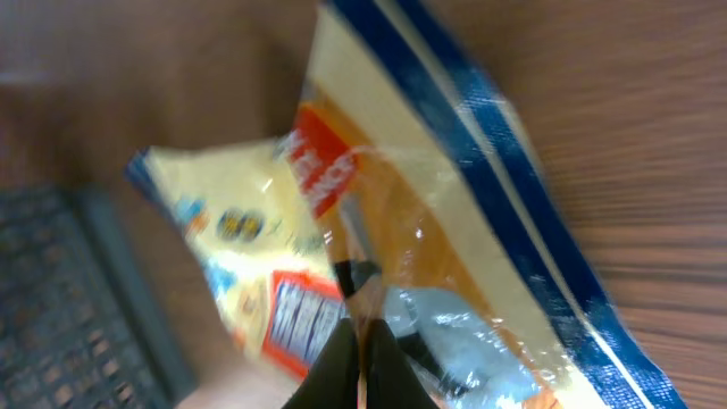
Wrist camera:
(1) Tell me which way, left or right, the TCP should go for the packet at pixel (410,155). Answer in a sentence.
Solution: To line up with the packet at pixel (410,155), the gripper must shift right.
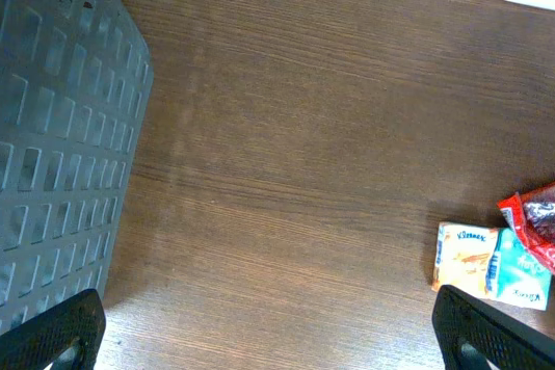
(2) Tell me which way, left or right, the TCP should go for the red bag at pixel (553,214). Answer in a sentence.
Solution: To line up with the red bag at pixel (553,214), the gripper must shift right.
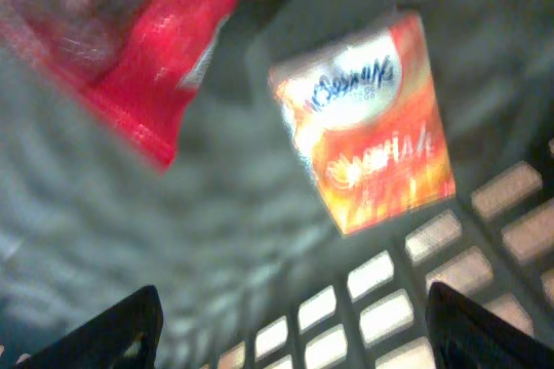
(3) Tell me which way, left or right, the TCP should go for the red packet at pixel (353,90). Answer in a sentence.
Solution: To line up with the red packet at pixel (353,90), the gripper must shift right.
